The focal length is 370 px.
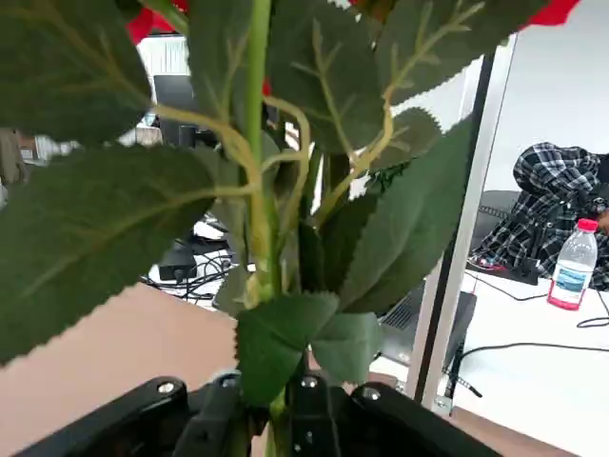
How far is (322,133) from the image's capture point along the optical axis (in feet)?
0.293

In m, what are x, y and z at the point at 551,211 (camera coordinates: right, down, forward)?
(1.015, -0.091, 1.516)

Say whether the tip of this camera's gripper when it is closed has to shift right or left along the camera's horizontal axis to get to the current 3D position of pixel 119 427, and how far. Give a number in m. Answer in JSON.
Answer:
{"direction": "left", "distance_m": 0.038}

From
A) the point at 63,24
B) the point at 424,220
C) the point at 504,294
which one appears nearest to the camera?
the point at 63,24

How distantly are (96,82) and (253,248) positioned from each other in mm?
51

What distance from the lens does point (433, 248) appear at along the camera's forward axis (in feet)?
0.304

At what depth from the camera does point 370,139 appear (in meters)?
0.092

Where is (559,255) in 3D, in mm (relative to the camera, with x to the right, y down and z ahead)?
(546, 47, 787)

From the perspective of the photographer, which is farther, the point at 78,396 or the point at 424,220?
the point at 78,396

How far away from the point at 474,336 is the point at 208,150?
74.5 centimetres

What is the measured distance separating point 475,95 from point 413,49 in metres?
0.355

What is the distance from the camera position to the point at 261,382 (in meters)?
0.095

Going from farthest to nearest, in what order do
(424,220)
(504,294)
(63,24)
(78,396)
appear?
1. (504,294)
2. (78,396)
3. (424,220)
4. (63,24)

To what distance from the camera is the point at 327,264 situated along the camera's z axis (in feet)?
0.323

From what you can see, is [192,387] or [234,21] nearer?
[234,21]

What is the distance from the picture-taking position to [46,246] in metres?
0.067

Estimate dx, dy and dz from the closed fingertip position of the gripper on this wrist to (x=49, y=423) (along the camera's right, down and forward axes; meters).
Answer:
(-0.292, 0.170, 0.271)

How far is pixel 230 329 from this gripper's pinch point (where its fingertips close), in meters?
0.524

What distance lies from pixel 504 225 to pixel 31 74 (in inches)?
72.36

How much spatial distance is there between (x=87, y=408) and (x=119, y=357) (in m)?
0.103

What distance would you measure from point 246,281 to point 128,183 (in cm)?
4.3

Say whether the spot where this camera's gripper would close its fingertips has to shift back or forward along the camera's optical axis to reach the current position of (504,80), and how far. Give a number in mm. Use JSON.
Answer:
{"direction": "forward", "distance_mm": 216}

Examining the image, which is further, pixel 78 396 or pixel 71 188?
pixel 78 396

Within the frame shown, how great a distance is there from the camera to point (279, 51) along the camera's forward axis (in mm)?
81

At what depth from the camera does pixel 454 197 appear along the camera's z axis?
8.9 centimetres

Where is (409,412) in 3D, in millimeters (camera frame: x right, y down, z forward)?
(27, 46, 95)

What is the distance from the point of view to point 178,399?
101 millimetres
